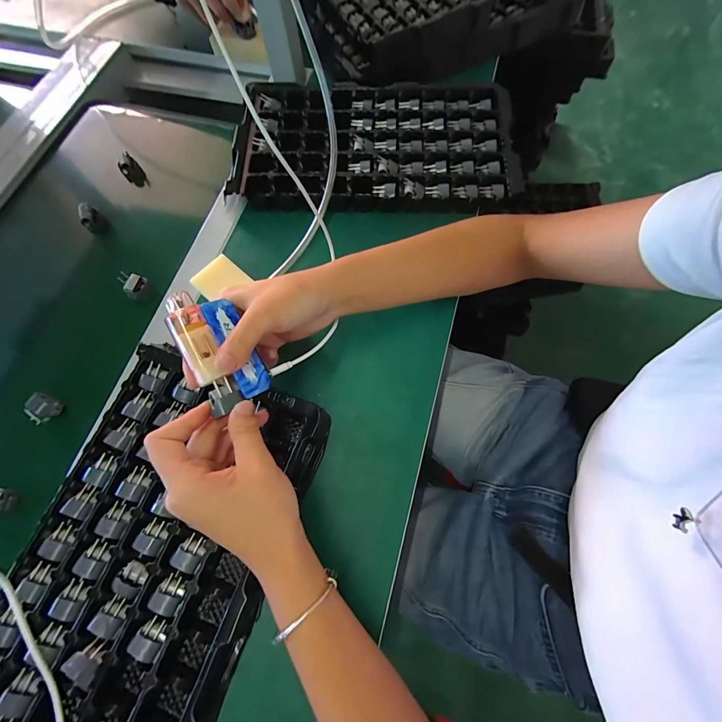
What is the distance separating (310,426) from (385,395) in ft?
0.312

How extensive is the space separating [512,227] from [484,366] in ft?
0.760

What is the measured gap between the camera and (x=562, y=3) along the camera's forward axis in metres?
0.536

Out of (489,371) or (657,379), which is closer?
(657,379)

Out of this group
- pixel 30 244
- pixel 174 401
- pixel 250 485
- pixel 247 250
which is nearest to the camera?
pixel 250 485

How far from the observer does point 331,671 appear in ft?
0.763

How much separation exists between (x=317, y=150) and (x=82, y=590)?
0.530 meters

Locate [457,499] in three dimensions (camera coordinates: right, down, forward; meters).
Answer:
(0.139, 0.198, 0.484)

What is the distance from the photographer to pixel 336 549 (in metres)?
0.308

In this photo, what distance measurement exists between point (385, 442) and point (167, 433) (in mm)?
206

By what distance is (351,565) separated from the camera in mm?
306

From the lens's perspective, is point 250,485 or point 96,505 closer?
point 250,485

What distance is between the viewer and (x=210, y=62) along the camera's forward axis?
1.836 ft

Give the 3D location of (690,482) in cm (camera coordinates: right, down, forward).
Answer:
(20.8, 7.7, 21.4)

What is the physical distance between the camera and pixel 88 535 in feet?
0.978

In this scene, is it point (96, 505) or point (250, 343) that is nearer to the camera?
point (250, 343)

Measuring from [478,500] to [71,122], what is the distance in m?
0.896

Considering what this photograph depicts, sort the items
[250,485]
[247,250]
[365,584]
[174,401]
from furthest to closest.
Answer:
1. [247,250]
2. [174,401]
3. [365,584]
4. [250,485]

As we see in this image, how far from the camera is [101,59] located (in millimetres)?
581

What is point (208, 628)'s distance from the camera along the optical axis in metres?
0.291

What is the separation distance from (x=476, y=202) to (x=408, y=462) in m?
0.323

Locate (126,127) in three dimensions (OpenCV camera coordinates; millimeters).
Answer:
(-415, -414, 600)

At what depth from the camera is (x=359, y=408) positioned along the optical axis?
0.364m
